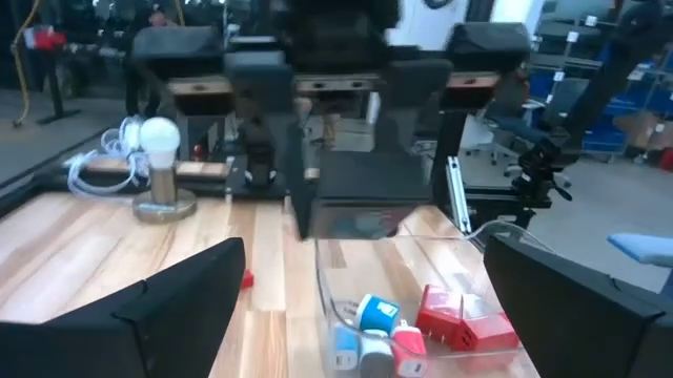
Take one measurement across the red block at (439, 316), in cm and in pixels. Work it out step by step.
Real span ≈ 5.7 cm
Endpoints: (433, 339), (446, 291)
Apparent span = sqrt((446 - 433)^2 + (339 - 291)^2) = 50 px
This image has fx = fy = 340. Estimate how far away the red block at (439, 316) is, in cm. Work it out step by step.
Distance from the camera = focal length * real span / apparent span = 340 * 5.7 / 50 = 38.8 cm
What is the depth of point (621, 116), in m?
4.572
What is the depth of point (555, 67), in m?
4.317
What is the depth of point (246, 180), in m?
0.661
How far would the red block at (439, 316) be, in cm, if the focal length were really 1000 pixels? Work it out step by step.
Distance from the camera = focal length * real span / apparent span = 1000 * 5.7 / 50 = 114.0 cm
